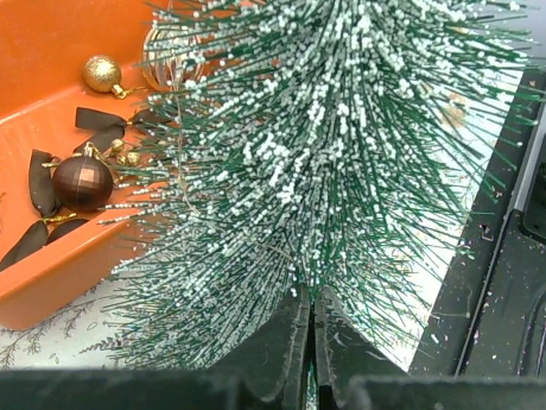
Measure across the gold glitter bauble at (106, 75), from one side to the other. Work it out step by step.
Real span: about 3.6 cm
Edges: (102, 91), (111, 58)
Apparent span = sqrt((111 - 102)^2 + (91 - 58)^2) = 34 px
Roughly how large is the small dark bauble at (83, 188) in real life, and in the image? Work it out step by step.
Real span: about 4.7 cm
Edges: (83, 156), (83, 210)
Apparent span = 210 - 156 = 54 px
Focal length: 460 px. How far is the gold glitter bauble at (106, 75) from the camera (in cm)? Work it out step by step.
Distance from the camera = focal length * real span / apparent span = 460 * 3.6 / 34 = 48.7 cm
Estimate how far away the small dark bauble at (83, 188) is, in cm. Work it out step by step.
Distance from the camera = focal length * real span / apparent span = 460 * 4.7 / 54 = 40.0 cm
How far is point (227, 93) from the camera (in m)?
0.119
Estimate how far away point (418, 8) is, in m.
0.101
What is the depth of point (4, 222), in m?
0.393
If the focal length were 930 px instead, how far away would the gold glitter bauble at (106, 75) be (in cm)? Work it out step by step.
Distance from the camera = focal length * real span / apparent span = 930 * 3.6 / 34 = 98.5 cm
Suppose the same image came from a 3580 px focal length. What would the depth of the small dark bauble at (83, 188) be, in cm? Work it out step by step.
Distance from the camera = focal length * real span / apparent span = 3580 * 4.7 / 54 = 311.6 cm
